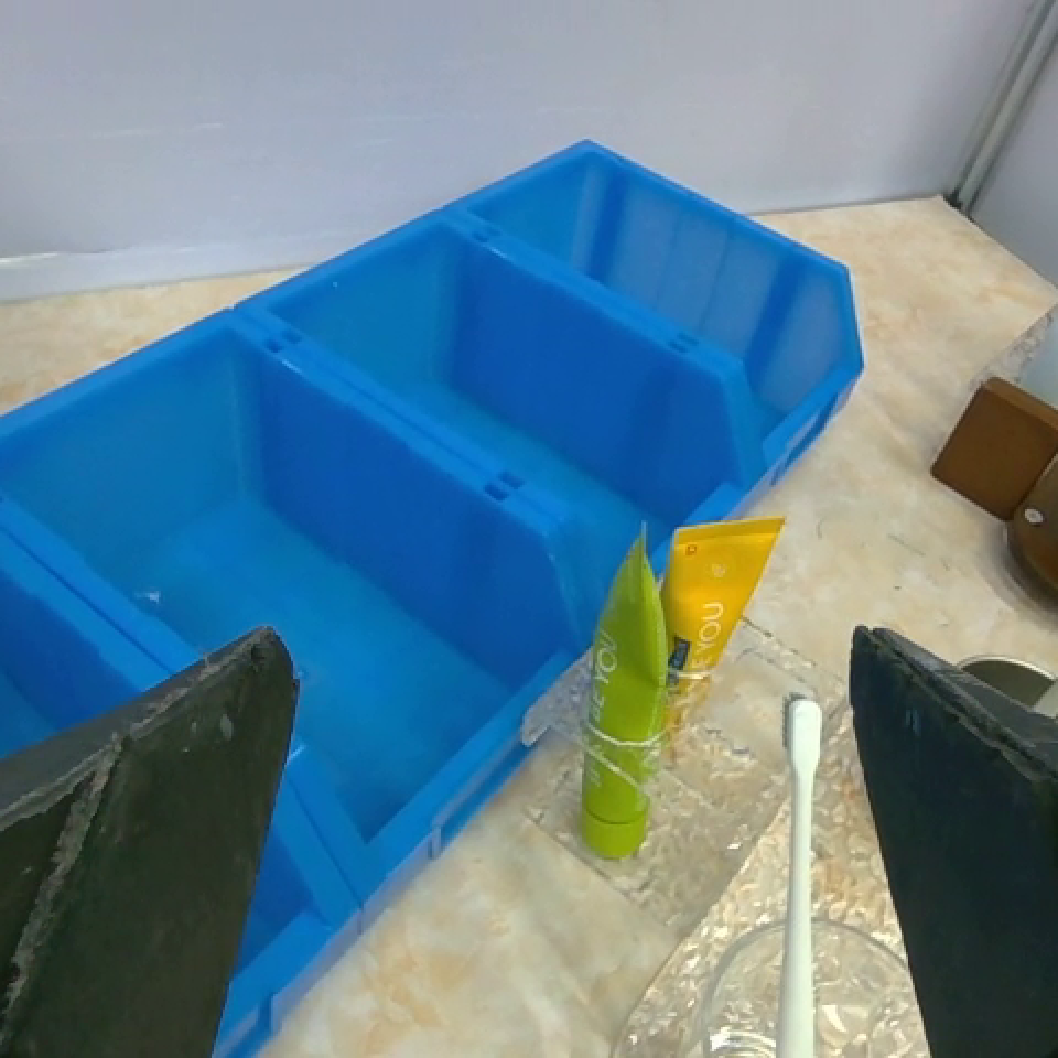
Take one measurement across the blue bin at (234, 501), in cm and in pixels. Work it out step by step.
Physical size ≈ 24.3 cm
Opposite edges: (120, 364), (510, 763)
Apparent size = √((510 − 120)² + (763 − 364)²) = 558 px
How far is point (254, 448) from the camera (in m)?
0.493
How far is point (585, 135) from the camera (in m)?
0.762
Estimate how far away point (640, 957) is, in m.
0.393
